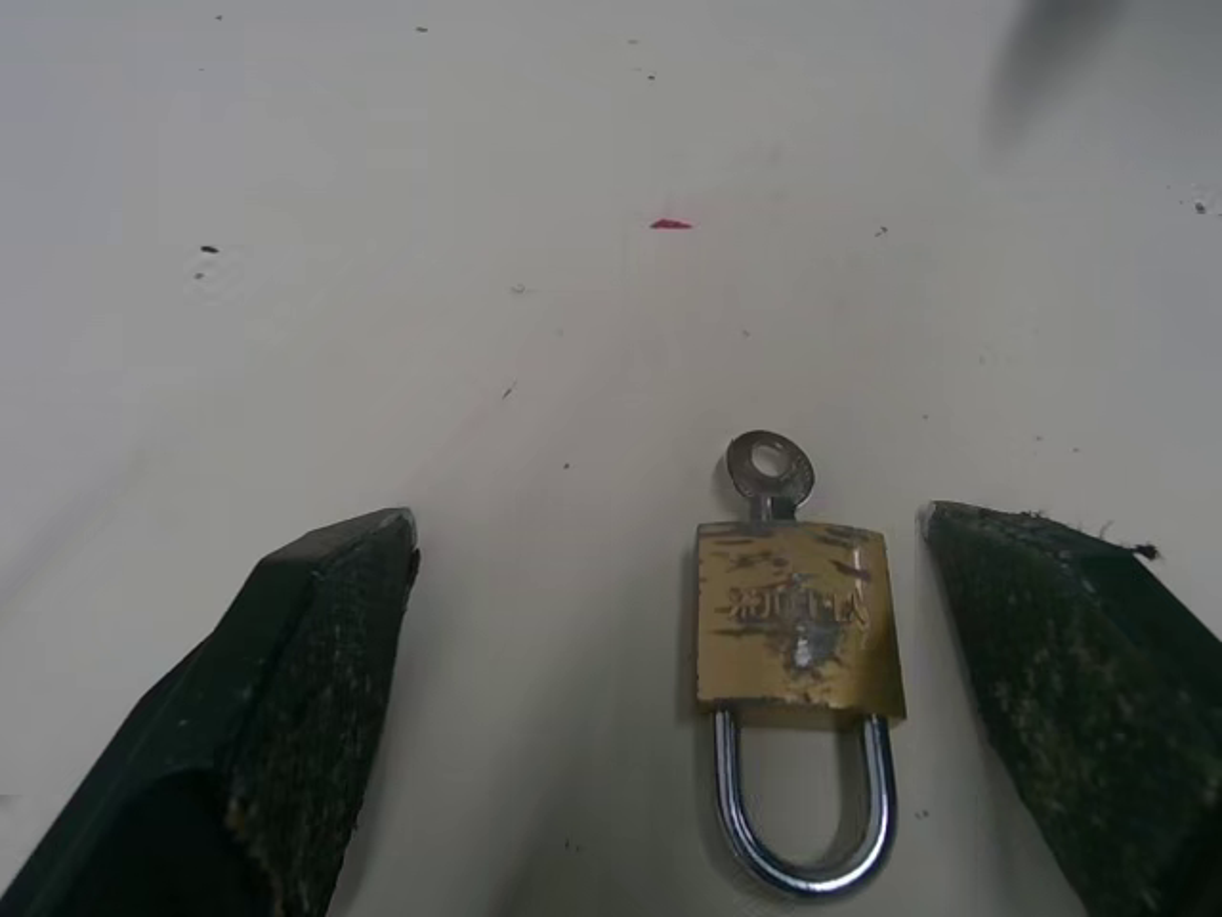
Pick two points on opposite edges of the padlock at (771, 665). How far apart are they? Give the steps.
True size ≈ 2.3 cm
Edge pixels: (697, 665), (898, 665)
Size in the image = 898 − 697 = 201 px
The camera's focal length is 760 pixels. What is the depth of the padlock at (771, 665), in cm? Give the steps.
Depth = focal length × true size ÷ size in the image = 760 × 2.3 ÷ 201 = 8.7 cm
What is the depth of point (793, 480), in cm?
10.2
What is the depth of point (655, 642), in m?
0.096
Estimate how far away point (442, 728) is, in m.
0.090
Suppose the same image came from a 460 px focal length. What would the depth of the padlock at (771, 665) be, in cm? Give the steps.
Depth = focal length × true size ÷ size in the image = 460 × 2.3 ÷ 201 = 5.3 cm
